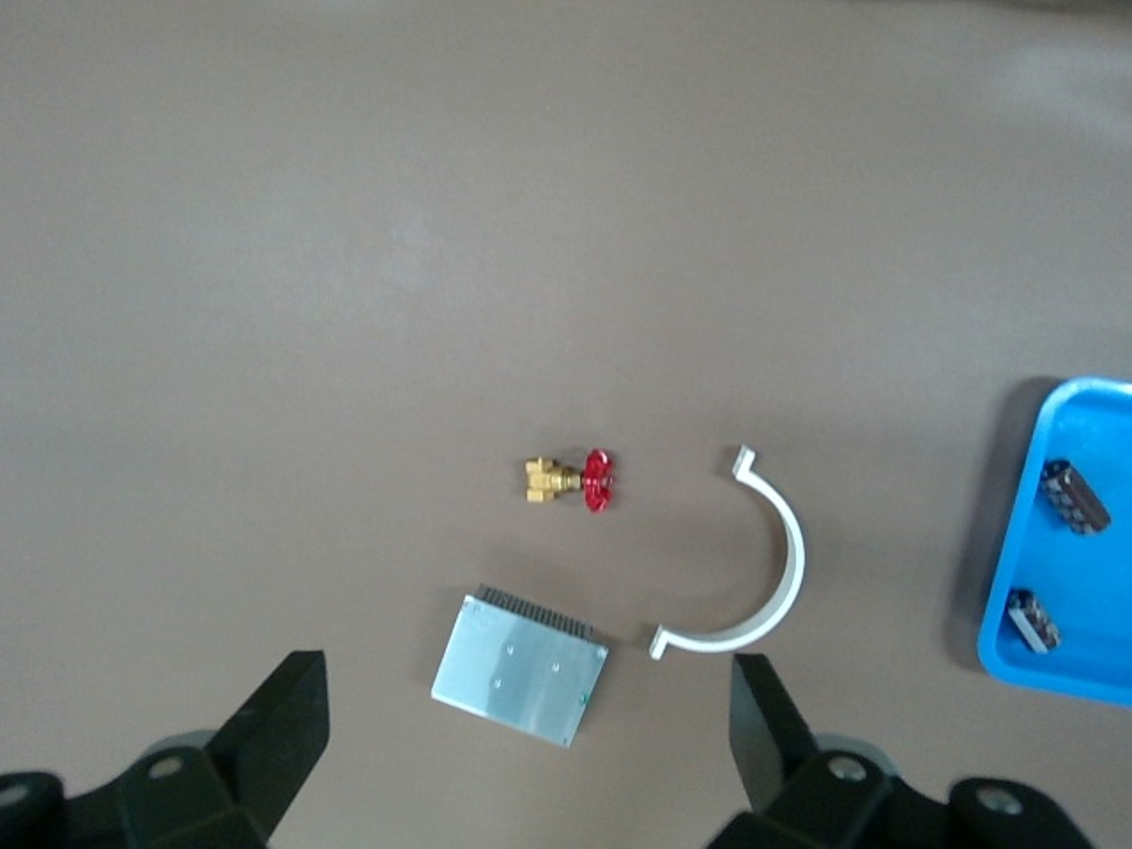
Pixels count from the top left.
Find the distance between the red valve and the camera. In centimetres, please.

approximately 56.1 centimeters

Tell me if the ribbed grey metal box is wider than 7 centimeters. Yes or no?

yes

